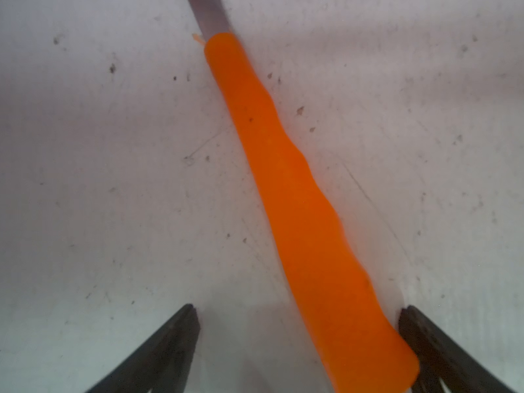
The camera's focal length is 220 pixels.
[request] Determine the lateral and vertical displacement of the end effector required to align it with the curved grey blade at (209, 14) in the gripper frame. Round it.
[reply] Left 4 cm / up 11 cm.
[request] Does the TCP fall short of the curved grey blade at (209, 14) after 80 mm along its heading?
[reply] No.
